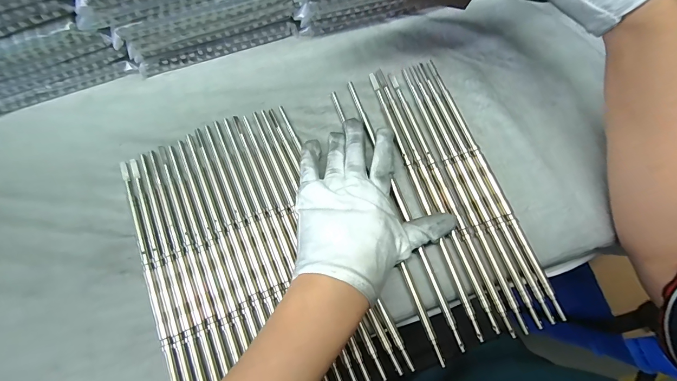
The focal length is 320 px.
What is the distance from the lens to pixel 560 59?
1.048 ft

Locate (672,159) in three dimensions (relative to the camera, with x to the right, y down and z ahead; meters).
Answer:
(0.237, -0.022, 0.225)

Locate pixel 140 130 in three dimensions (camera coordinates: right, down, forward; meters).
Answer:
(-0.201, -0.061, 0.321)

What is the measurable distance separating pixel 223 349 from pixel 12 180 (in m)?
0.268

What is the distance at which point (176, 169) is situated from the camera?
305 millimetres

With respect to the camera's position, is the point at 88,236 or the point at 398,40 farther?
the point at 398,40

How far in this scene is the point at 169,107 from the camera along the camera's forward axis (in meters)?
0.327

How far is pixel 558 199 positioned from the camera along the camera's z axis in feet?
0.939

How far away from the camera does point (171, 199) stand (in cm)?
29.6

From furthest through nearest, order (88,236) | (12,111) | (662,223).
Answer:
1. (12,111)
2. (88,236)
3. (662,223)

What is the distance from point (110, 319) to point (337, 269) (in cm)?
21.3

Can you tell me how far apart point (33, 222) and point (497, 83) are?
1.531ft

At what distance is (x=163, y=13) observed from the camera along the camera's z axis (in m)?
0.279

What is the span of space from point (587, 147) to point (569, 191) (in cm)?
5.0

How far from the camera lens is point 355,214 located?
0.796 ft

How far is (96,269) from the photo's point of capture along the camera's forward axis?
283mm

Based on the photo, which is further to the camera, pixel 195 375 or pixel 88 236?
pixel 88 236

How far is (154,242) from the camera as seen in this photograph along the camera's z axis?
286 mm

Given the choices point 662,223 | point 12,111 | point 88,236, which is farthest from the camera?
point 12,111

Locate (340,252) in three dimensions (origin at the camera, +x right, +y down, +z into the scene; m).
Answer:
(0.001, 0.044, 0.222)

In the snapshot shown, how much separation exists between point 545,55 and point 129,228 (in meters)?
0.442

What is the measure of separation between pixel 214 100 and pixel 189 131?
42 millimetres

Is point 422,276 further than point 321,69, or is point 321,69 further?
point 321,69
